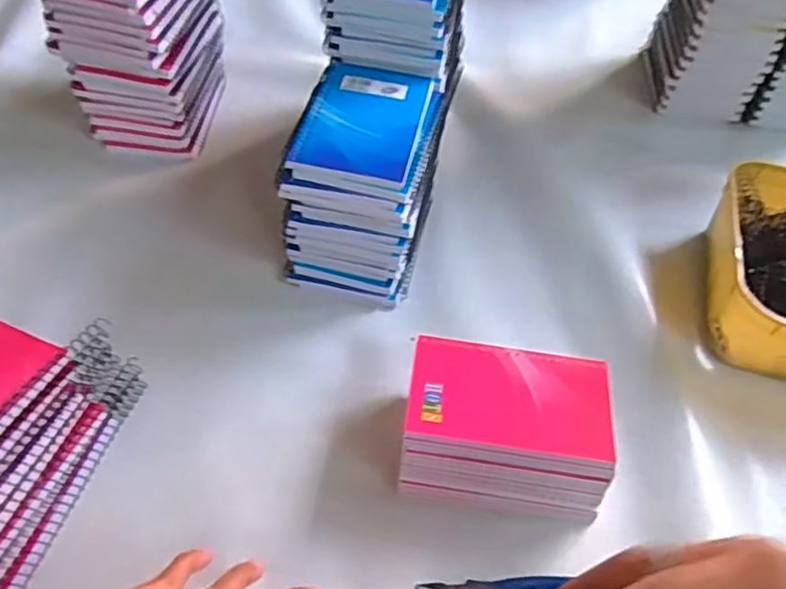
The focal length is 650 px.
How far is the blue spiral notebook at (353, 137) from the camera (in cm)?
48.1
